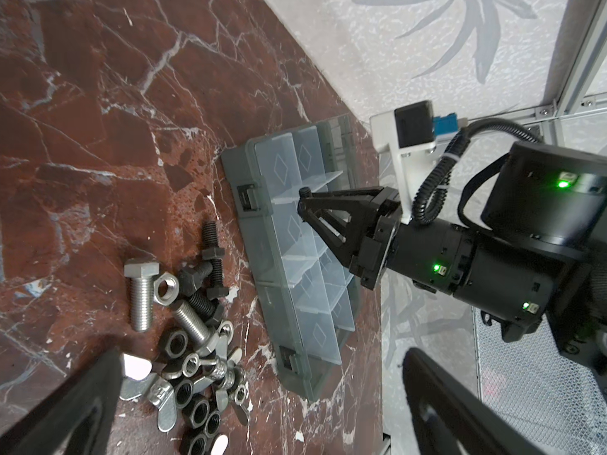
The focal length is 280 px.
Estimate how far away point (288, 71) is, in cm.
42.7
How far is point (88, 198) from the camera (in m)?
0.198
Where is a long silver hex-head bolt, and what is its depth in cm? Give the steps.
Position in the image: (140, 269)
Endpoints: (134, 330), (142, 260)
Apparent size = √((142 − 134)² + (330 − 260)²) = 70 px
Physical size ≈ 5.1 cm
Depth = focal length × physical size ÷ apparent size = 280 × 5.1 ÷ 70 = 20.4 cm
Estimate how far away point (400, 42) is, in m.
0.498
